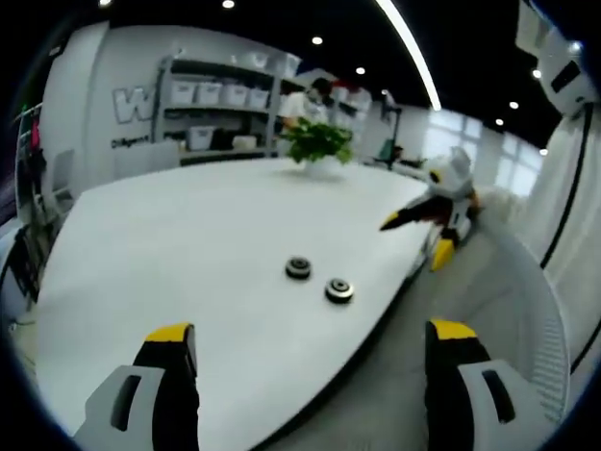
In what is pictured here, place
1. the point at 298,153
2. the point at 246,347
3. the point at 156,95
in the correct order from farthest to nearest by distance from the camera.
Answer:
the point at 156,95, the point at 298,153, the point at 246,347

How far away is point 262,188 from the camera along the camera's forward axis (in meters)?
0.752

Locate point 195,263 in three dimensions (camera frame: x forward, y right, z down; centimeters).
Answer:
(31.8, -18.3, 6.6)

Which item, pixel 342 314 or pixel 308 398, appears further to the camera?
pixel 342 314

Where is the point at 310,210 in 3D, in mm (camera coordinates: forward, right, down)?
(608, 29, -46)

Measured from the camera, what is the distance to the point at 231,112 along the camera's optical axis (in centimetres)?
248.8

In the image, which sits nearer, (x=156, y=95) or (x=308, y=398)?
(x=308, y=398)

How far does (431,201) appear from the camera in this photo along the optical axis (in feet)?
1.101

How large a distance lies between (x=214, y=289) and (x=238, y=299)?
4.2 centimetres

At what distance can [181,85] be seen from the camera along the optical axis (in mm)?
1454

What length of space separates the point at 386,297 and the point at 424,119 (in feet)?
18.410

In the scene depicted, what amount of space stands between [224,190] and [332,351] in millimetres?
638

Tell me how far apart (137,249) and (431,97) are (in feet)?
17.450

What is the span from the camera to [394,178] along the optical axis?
1511 millimetres

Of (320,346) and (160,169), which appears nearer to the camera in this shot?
(320,346)

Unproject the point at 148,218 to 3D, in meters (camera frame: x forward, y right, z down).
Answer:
(0.436, -0.406, -0.021)

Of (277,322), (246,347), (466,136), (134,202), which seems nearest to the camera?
(246,347)

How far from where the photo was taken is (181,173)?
0.891m

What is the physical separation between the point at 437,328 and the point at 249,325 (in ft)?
0.709

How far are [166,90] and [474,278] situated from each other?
8.113 ft

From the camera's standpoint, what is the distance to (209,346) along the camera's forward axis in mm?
189

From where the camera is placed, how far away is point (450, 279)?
0.237m

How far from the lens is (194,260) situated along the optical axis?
0.327 m
